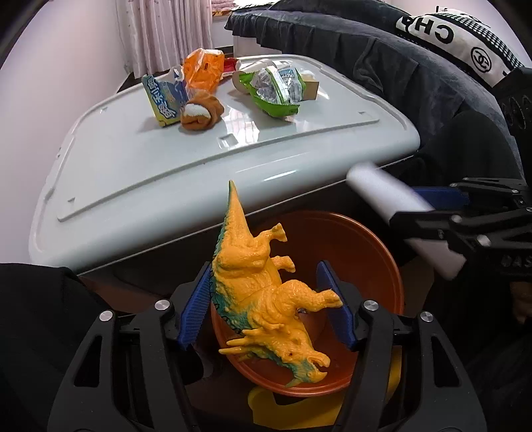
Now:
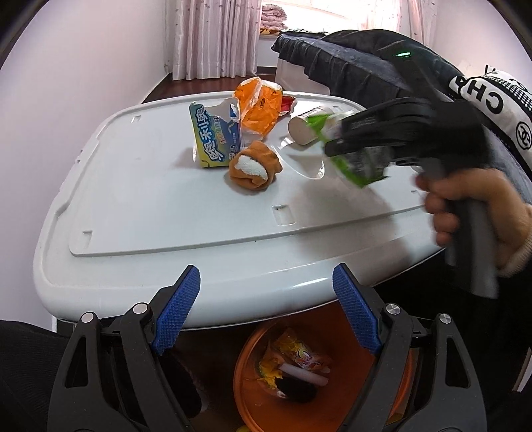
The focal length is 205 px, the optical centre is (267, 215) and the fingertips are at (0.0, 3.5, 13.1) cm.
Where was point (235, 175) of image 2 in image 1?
[185, 122]
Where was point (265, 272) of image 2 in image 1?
[211, 183]
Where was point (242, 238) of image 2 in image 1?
[192, 162]
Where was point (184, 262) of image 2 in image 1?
[147, 192]
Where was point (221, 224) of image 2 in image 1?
[176, 158]
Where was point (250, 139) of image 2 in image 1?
[195, 93]
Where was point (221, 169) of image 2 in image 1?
[176, 124]
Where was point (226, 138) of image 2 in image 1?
[175, 96]
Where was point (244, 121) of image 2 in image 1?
[192, 83]
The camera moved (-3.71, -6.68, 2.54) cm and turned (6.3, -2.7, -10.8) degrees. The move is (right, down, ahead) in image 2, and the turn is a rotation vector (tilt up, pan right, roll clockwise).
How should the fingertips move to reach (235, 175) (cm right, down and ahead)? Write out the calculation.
In image 1: (185, 122)
Lens distortion: too large to triangulate
Depth by eye ≈ 21.8 cm
Right of the camera ≈ -3.5 cm
Down from the camera ≈ -4.4 cm
From the fingertips = (right, down, depth) − fingertips = (-3.5, -4.4, 21.8) − (0.0, 3.5, 13.1) = (-3.5, -7.9, 8.7) cm
Between the fingers? no
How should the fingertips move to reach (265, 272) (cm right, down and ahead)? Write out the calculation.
In image 1: (211, 183)
Lens distortion: small
Corrected for the turn = (211, 183) rotated by (-6.3, 2.7, 10.8) degrees = (227, 197)
Parallax in y = 197 − 272 = -75 px
Pixels from centre = 197 − 215 = -18 px
Depth = (focal length × move down − pixels from centre × move ahead) ÷ parallax = (205 × (-6.68) − (-18) × 2.54) ÷ (-75) = (-1369.4 − (-45.72)) ÷ (-75) = -1323.68 ÷ (-75) = 17.6 cm
Right of the camera = (x − centre x) × depth ÷ focal length = (265 − 267) × 17.6 ÷ 205 = -0.2 cm
Down from the camera = (y − centre y) × depth ÷ focal length = (272 − 215) × 17.6 ÷ 205 = 4.9 cm
From the fingertips = (right, down, depth) − fingertips = (-0.2, 4.9, 17.6) − (0.0, 3.5, 13.1) = (-0.2, 1.4, 4.5) cm
Between the fingers? no
